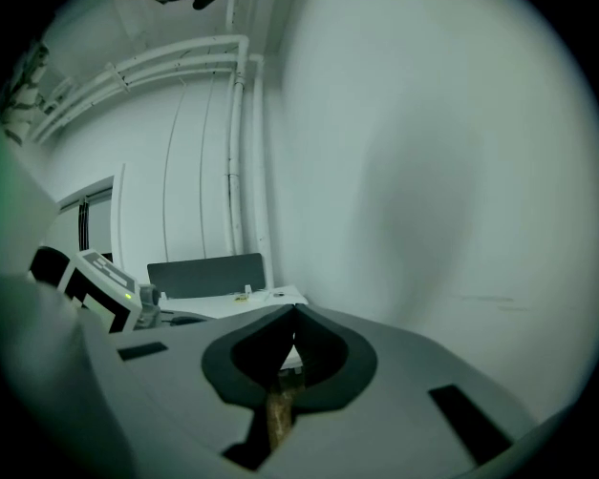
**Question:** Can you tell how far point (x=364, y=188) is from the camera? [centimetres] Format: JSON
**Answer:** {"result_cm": 38.9}

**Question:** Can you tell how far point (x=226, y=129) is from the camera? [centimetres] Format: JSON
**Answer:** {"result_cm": 87.4}

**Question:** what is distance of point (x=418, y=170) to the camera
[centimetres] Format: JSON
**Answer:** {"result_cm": 22.3}

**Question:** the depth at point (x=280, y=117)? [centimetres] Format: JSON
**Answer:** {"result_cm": 106.7}

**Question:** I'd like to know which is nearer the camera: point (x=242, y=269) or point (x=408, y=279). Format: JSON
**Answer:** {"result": "point (x=408, y=279)"}

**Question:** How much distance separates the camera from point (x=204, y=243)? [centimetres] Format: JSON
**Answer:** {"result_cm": 91.0}

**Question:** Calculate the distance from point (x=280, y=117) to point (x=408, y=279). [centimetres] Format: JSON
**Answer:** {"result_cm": 149.0}

